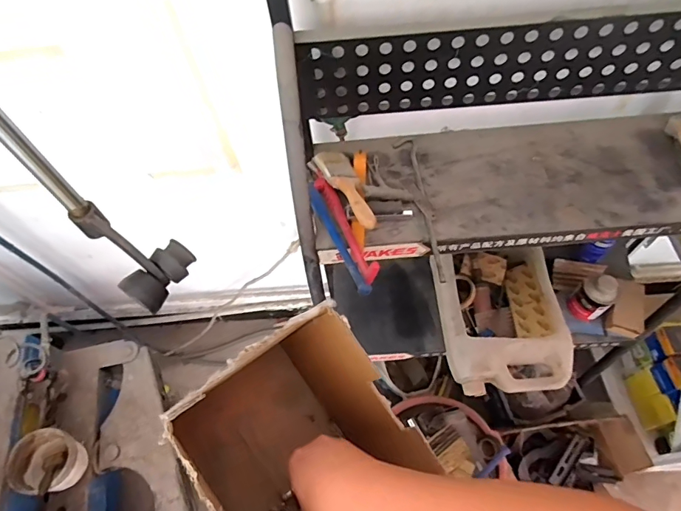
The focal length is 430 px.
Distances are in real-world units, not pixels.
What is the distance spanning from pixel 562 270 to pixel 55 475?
1147 millimetres

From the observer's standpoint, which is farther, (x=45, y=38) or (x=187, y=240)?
(x=187, y=240)

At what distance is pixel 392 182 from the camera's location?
693 millimetres

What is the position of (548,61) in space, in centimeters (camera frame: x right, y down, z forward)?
(28.3, -26.4, 59.1)

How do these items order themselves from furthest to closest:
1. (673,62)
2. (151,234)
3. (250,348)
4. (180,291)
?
(180,291) > (151,234) > (673,62) > (250,348)

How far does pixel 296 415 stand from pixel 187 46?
58.8cm

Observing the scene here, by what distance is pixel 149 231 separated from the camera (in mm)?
1206

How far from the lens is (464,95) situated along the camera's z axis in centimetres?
63.9

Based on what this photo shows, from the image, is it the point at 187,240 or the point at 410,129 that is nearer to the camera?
the point at 410,129

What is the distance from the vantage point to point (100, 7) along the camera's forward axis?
2.111 feet

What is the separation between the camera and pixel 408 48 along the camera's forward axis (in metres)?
0.57

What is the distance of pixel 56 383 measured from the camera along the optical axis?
1.01 m

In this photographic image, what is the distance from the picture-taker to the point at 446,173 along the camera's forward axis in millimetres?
687

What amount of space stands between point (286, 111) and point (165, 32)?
284 millimetres

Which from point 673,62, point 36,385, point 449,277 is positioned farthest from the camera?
point 36,385

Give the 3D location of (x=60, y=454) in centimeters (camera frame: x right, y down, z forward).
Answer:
(-59.7, 42.5, 92.6)

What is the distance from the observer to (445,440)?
2.981 ft

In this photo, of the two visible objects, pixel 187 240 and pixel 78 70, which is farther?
pixel 187 240

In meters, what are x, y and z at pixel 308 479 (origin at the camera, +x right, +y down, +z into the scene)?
(-0.029, 0.201, 0.389)

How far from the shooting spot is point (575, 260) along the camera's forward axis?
0.91 m

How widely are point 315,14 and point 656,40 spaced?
0.45 m

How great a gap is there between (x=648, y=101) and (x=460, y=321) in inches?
19.14

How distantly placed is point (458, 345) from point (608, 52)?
0.51 meters
